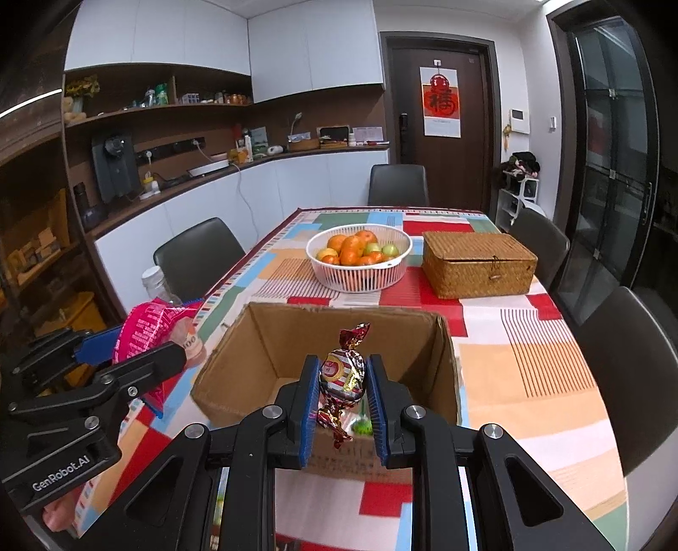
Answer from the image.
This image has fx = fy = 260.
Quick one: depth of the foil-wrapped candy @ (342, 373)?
10.9 cm.

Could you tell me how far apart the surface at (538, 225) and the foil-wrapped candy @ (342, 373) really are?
86.5 cm.

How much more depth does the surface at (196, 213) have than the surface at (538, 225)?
48.3 cm.

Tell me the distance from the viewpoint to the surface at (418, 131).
191.2 cm.

